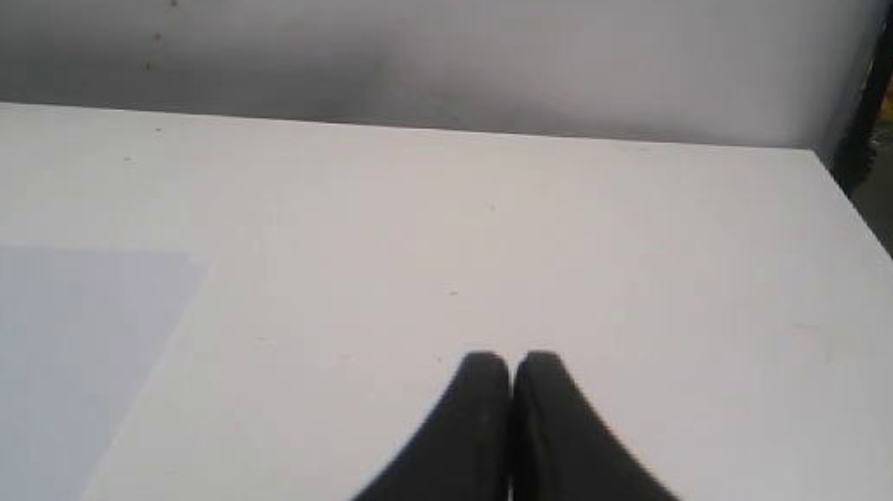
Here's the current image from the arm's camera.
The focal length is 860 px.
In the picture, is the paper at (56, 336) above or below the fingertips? above
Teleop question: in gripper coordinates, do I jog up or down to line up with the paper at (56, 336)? down
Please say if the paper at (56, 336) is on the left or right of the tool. left
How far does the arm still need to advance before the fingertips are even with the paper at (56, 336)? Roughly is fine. roughly 31 cm
